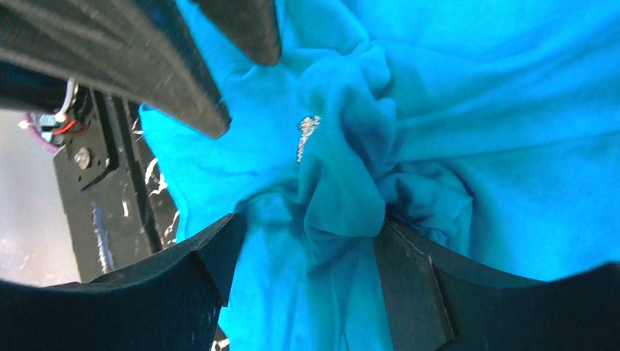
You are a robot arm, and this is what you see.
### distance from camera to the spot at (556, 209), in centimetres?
Roughly 11.5 centimetres from the viewpoint.

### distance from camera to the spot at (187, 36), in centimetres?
Roughly 8.4 centimetres from the viewpoint.

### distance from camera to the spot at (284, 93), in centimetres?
Roughly 17.2 centimetres from the viewpoint.

